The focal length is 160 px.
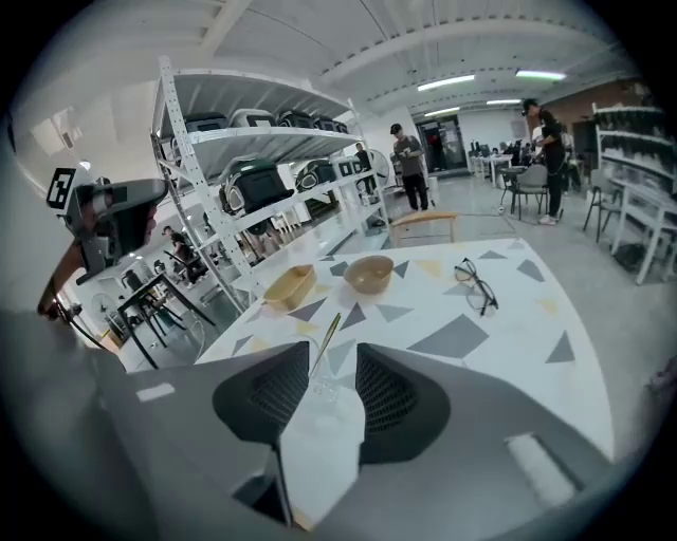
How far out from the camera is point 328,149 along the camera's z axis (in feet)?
5.21

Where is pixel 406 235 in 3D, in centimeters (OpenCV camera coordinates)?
(105.7, -46.5, 225.4)

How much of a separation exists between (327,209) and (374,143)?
8.512ft

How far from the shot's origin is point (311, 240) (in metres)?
1.39

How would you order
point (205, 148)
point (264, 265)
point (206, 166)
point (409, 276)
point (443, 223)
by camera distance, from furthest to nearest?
point (443, 223), point (264, 265), point (206, 166), point (205, 148), point (409, 276)

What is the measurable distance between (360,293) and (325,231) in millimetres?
1210

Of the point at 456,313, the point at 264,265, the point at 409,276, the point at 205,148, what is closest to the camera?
the point at 456,313

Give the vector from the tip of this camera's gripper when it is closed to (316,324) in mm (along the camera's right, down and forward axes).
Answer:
(-34, 73, 220)

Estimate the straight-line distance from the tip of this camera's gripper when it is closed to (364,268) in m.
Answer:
0.30

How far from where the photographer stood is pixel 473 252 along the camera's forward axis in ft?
1.08

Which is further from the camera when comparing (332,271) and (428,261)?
(332,271)

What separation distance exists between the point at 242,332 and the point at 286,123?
128.6 centimetres

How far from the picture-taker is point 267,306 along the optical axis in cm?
45.1

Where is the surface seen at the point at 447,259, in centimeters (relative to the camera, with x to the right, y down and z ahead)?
(27.7, -1.6, 34.8)

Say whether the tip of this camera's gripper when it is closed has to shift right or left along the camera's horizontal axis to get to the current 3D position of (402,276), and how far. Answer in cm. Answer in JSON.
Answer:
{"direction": "right", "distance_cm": 16.4}

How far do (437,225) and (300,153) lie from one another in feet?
6.93

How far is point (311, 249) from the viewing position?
116.5cm

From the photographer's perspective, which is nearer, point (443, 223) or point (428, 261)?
point (428, 261)

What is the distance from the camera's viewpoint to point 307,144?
114.9cm

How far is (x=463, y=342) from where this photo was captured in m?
0.18

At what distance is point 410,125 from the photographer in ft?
12.02

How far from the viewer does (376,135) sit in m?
3.97

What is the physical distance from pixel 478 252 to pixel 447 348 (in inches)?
10.98

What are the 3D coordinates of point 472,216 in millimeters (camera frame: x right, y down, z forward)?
(2130, -783, 1992)

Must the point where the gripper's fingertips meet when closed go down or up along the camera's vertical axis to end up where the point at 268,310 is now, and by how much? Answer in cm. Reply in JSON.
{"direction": "down", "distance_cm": 7.6}

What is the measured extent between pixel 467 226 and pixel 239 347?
2.64m
